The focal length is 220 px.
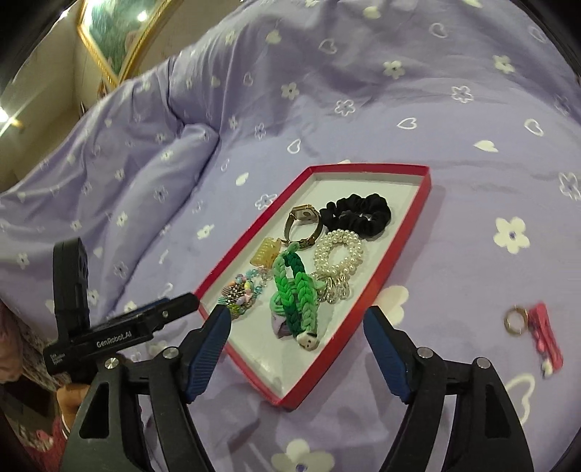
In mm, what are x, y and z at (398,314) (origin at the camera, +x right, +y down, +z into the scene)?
(84, 53, 163)

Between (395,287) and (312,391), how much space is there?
112mm

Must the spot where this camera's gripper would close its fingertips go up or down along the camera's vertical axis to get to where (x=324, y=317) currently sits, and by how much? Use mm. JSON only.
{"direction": "down", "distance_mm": 26}

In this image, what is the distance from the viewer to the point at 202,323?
10.60 inches

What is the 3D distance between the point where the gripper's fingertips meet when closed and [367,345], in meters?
0.074

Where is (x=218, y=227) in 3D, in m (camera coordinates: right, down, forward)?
(-0.149, -0.041, 0.415)

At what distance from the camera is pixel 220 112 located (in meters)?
0.582

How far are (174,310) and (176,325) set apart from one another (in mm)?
152

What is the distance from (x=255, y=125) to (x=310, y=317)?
0.529 meters

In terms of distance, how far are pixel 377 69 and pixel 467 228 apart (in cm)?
36.1

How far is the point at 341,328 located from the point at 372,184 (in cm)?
21.4

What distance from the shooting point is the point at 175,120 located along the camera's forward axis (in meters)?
0.680

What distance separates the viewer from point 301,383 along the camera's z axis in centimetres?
14.2

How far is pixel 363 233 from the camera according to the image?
0.232 meters

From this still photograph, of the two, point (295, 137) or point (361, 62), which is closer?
point (361, 62)

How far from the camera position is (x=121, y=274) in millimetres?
474

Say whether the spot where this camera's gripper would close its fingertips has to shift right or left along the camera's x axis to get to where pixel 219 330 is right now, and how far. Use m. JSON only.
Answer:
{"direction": "left", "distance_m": 0.038}

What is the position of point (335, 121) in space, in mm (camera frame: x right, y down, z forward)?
(80, -257, 392)

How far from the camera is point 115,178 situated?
1.856 feet

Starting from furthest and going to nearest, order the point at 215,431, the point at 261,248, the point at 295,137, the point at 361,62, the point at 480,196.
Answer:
the point at 295,137, the point at 361,62, the point at 261,248, the point at 480,196, the point at 215,431

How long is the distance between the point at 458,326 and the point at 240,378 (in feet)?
0.661

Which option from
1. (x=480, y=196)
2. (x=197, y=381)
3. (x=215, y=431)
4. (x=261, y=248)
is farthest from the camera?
(x=261, y=248)

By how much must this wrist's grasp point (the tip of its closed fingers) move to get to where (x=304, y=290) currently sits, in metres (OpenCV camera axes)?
(0.006, 0.000, 0.064)

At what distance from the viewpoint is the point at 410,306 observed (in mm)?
162

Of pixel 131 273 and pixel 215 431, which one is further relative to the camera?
pixel 131 273

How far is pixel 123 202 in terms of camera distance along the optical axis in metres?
0.530

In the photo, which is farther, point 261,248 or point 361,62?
point 361,62
